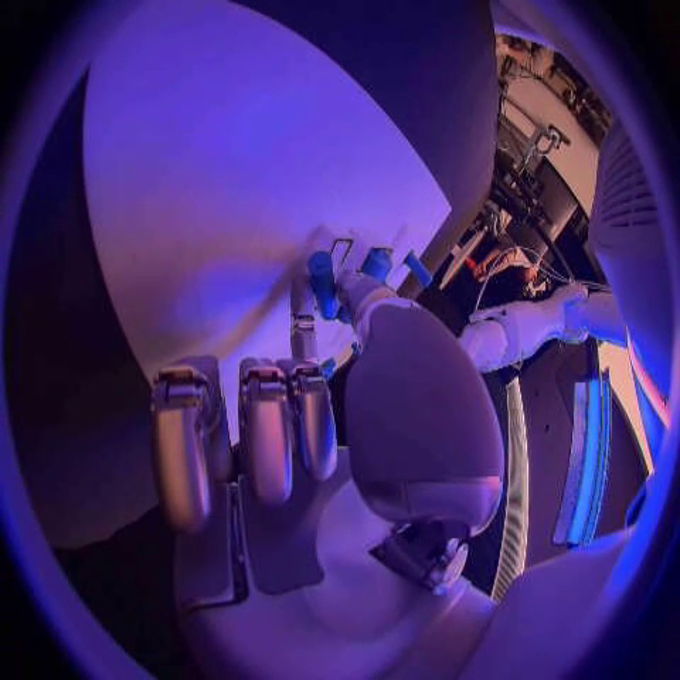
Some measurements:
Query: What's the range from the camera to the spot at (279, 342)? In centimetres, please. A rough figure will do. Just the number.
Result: 17
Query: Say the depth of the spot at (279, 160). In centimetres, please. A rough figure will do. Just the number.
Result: 7
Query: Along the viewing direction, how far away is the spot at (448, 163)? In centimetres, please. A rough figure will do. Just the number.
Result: 16
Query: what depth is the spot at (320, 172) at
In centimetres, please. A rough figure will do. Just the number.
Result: 8
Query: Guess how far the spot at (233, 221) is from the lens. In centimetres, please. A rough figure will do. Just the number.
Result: 7
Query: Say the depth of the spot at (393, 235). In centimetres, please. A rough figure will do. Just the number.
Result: 19
